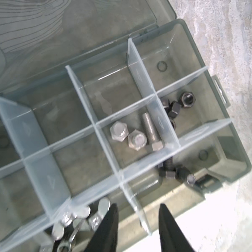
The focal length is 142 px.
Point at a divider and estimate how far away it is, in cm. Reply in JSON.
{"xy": [48, 174], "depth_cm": 16.3}
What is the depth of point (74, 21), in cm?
20.5
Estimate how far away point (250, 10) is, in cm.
24.2
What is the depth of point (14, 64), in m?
0.192
